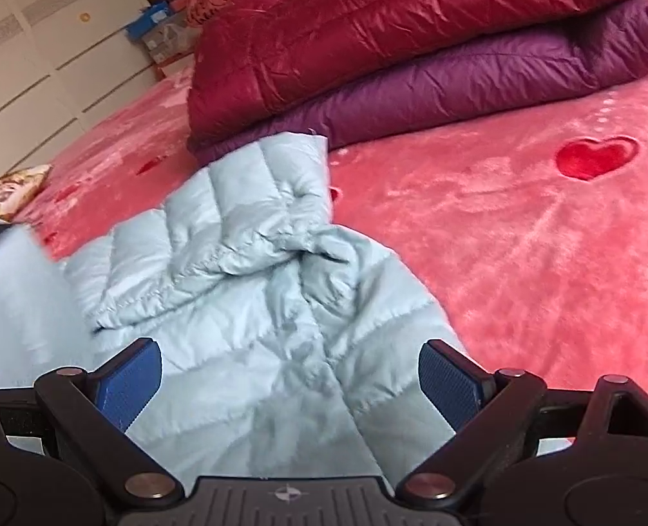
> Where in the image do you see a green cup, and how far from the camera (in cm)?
No green cup visible.
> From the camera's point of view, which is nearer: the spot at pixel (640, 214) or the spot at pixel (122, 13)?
The spot at pixel (640, 214).
